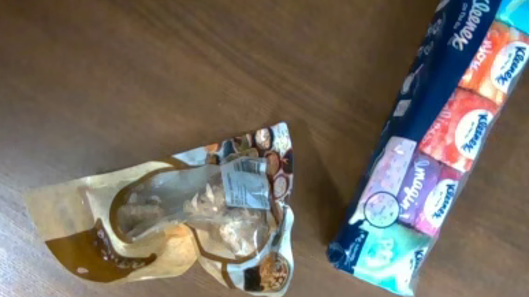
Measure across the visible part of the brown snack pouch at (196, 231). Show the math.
Actual size ≈ 17.7 cm
Edges: (66, 267), (289, 207)
Size in the image = √((289 − 66)² + (267 − 207)²) = 231 px
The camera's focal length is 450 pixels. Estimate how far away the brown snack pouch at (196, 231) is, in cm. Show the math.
Depth = focal length × actual size / size in the image = 450 × 17.7 / 231 = 34.5 cm
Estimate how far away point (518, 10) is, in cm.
31.1
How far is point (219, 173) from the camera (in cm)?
36.5
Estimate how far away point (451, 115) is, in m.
0.32
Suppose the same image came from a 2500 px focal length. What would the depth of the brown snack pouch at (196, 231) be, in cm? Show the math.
Depth = focal length × actual size / size in the image = 2500 × 17.7 / 231 = 191.6 cm
